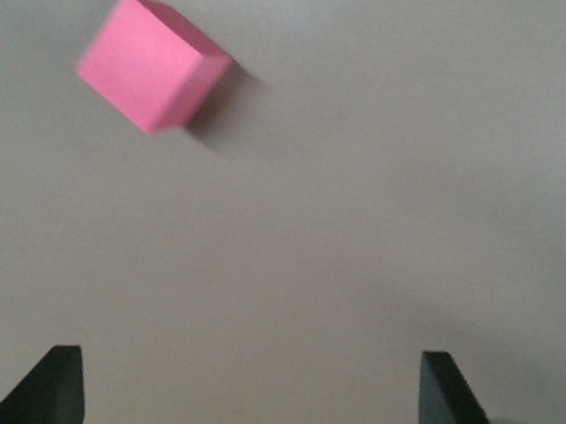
### Q: how far are the fingertips from the pink block? Report lengths in meters. Digits only.
0.221

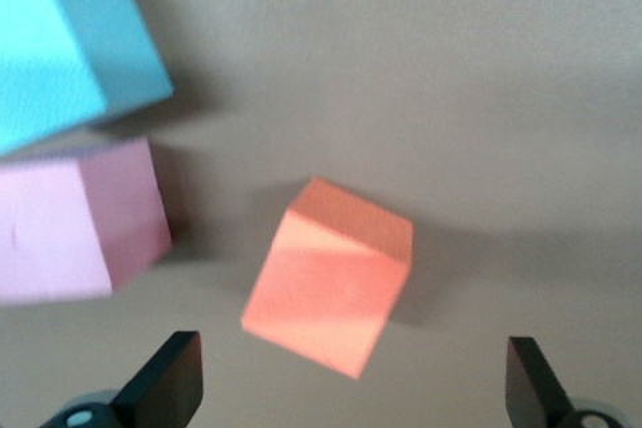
### Q: how far are the fingertips from the orange block near [337, 264]? Report lengths in meters. Digits only.
0.069

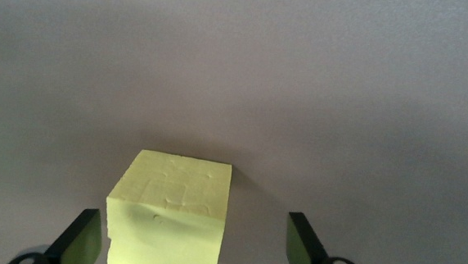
### Q: how far are the fingertips from the yellow block? Report lengths in meters. Digits only.
0.019

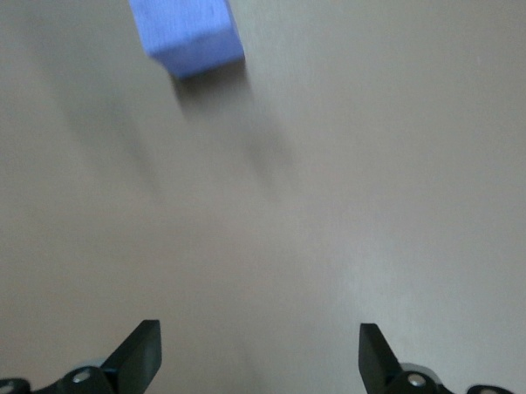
### Q: how far are the fingertips from the blue block? Report lengths in meters. Digits only.
0.189

